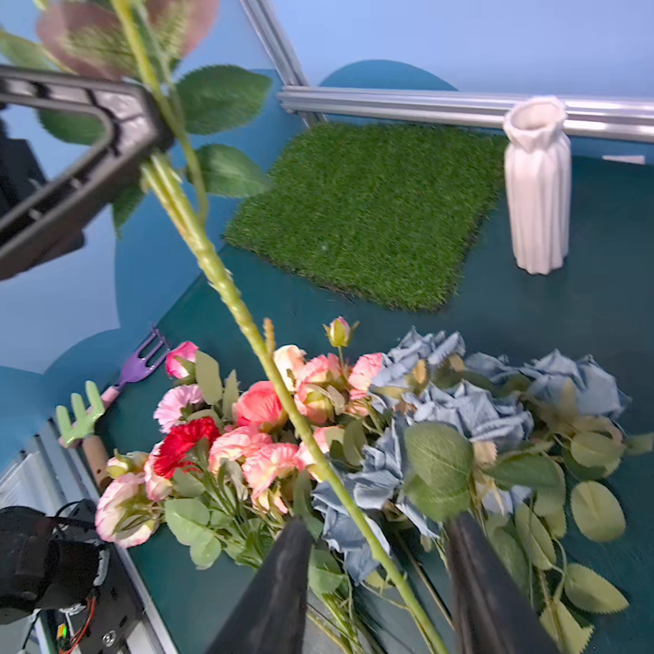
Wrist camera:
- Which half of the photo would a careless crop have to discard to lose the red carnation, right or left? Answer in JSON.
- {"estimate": "left"}
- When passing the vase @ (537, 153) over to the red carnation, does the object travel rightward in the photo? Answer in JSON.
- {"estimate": "no"}
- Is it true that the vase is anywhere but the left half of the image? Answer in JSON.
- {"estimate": "yes"}
